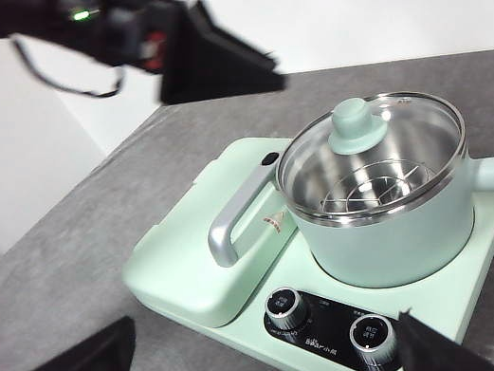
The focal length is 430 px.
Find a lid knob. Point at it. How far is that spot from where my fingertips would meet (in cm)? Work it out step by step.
Where the fingertips would meet: pixel (268, 328), depth ≈ 12.3 cm
Lid knob: pixel (359, 130), depth ≈ 33.5 cm
Forward = object depth − fingertip depth = 33.5 − 12.3 = 21.2 cm
Right of the fingertips ≈ 7.3 cm
Down from the fingertips ≈ -10.5 cm
Total distance = √(forward² + right² + down²) = √(21.2² + 7.3² + (-10.5)²) = 24.8 cm
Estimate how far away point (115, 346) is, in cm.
10.7
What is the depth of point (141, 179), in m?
0.833
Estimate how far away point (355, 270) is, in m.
0.367
